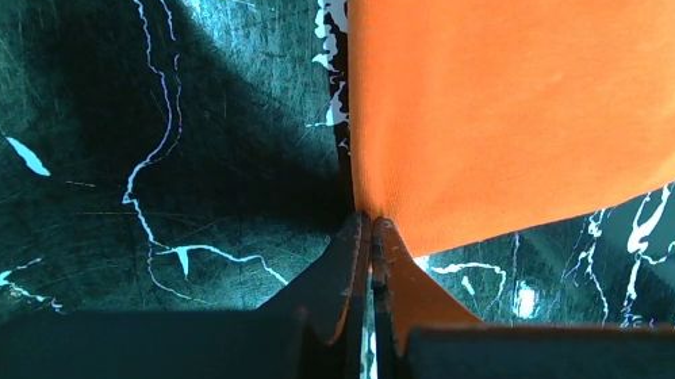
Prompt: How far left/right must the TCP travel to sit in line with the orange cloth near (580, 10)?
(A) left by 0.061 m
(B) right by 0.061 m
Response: B

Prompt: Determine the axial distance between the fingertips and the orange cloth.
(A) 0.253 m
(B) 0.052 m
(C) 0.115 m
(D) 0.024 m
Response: B

